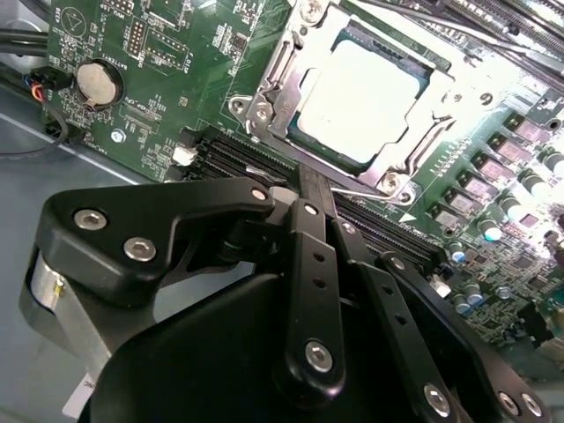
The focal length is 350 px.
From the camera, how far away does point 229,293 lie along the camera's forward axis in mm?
78

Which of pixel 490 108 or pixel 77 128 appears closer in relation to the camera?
pixel 490 108

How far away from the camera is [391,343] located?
0.074 meters

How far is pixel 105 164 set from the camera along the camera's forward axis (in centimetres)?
19.2

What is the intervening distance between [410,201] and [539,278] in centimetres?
8.5

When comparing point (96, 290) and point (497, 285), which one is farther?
point (497, 285)

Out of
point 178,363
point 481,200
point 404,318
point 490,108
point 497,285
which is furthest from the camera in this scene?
point 497,285

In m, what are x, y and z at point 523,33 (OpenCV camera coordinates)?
(0.093, -0.068, 0.132)

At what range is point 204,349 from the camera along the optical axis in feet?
0.205

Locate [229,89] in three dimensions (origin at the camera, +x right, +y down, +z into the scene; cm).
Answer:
(-2.4, -5.7, 16.4)

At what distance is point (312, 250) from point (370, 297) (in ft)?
0.062

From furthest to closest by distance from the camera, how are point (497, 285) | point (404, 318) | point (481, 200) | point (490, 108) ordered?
point (497, 285), point (481, 200), point (490, 108), point (404, 318)

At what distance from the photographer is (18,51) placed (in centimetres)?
18.1

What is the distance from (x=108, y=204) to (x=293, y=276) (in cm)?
4.5

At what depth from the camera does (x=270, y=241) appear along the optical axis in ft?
0.368

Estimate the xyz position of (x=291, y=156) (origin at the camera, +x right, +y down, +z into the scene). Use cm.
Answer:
(0.5, -2.6, 17.4)

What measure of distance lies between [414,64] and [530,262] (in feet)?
0.407

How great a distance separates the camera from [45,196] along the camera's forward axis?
0.521 ft

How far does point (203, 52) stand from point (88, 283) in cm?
12.4

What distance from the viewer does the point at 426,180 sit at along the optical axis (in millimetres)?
171

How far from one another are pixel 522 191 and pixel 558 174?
0.017 m

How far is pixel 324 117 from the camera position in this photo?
0.511 feet

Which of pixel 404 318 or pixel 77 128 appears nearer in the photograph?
pixel 404 318
